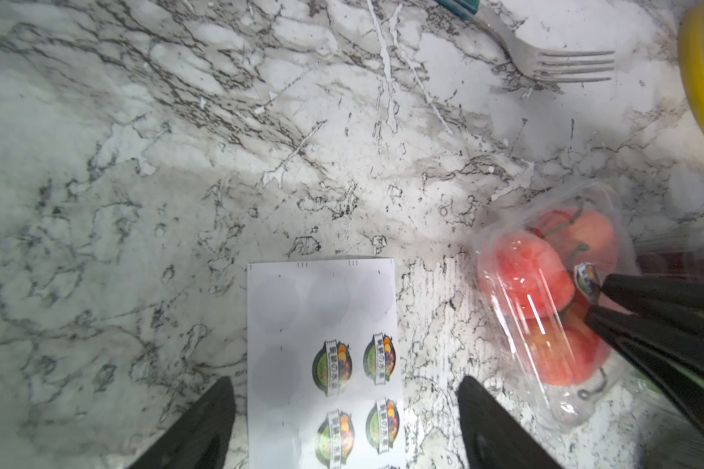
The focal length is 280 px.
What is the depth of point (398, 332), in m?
0.141
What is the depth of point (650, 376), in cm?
11.1
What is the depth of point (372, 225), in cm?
14.3
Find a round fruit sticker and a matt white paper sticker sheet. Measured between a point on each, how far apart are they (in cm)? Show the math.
Round fruit sticker: pixel (332, 365), depth ≈ 12.9 cm
Matt white paper sticker sheet: pixel (324, 410), depth ≈ 12.6 cm
Offset in the image plane ≈ 1.8 cm
Depth offset = 12.9 - 12.6 = 0.3 cm
Total distance = sqrt(offset in the image plane^2 + depth offset^2) = sqrt(1.8^2 + 0.3^2) = 1.8 cm
